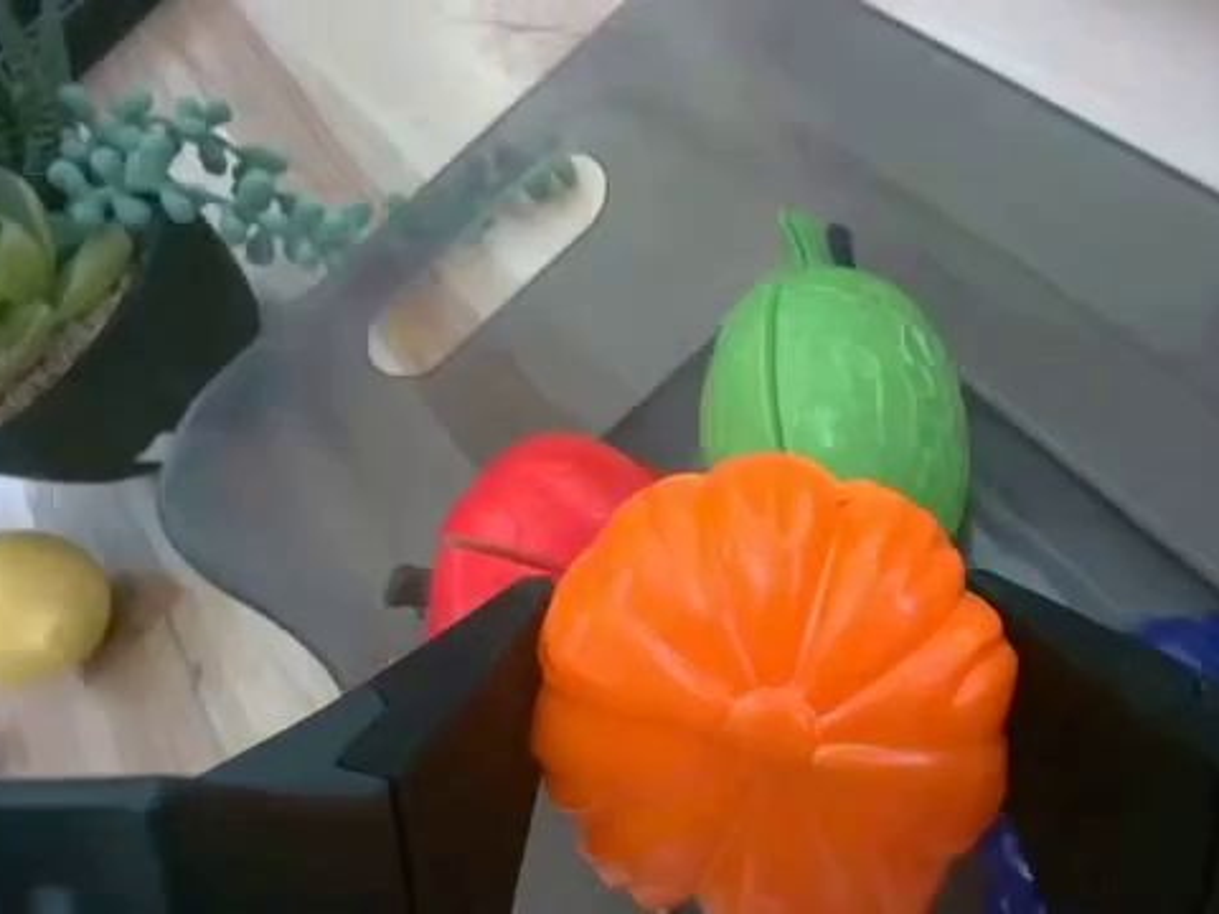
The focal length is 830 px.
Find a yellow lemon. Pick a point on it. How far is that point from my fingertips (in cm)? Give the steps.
Where the fingertips would meet: pixel (755, 603), depth ≈ 10.9 cm
Yellow lemon: pixel (8, 600), depth ≈ 21.4 cm
Forward = object depth - fingertip depth = 21.4 - 10.9 = 10.5 cm
Right of the fingertips ≈ -18.5 cm
Down from the fingertips ≈ 1.7 cm
Straight-line distance = √(forward² + right² + down²) = √(10.5² + (-18.5)² + 1.7²) = 21.3 cm
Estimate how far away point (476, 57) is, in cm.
28.5
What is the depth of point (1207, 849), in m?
0.062
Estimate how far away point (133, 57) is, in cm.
37.1
